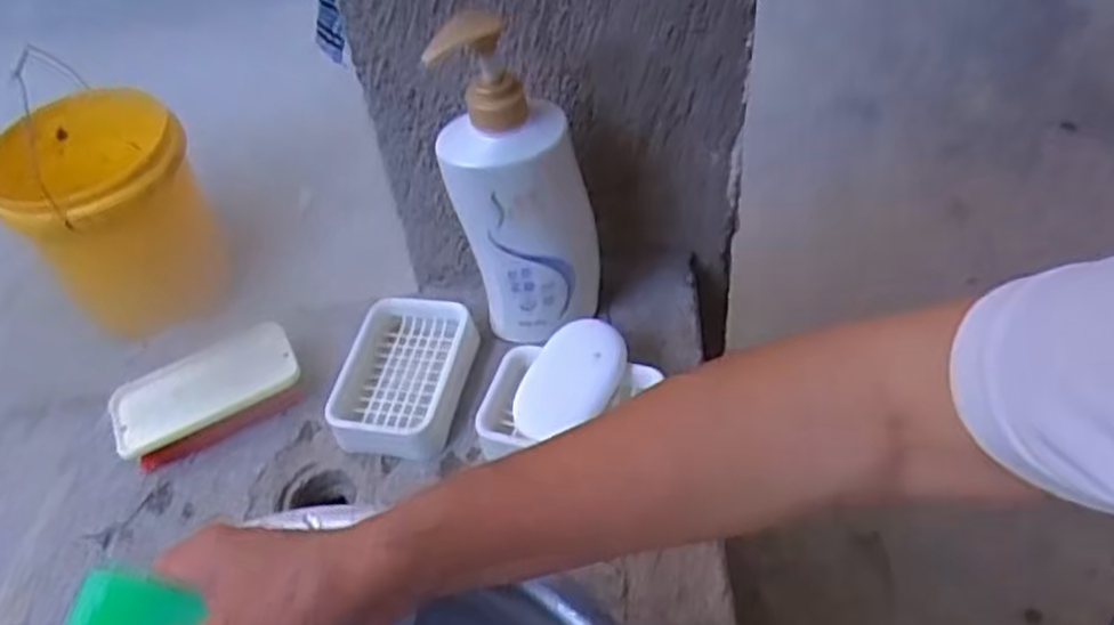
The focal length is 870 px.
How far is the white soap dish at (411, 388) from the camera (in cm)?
62.5
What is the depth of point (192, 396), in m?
0.62
